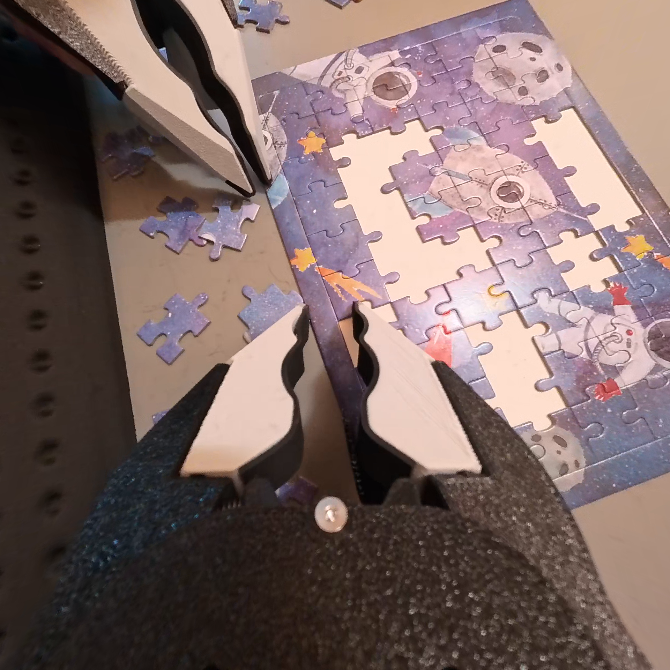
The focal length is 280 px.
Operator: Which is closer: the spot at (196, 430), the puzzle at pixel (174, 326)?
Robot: spot at (196, 430)
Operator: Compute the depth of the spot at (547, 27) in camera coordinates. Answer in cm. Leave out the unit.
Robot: 19.2
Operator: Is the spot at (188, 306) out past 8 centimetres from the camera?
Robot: yep
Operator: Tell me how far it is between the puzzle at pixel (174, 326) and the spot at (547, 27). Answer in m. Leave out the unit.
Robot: 0.314
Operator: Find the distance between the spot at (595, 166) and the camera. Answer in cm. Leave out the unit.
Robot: 16.9
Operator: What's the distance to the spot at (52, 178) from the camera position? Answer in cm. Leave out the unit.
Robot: 16.0
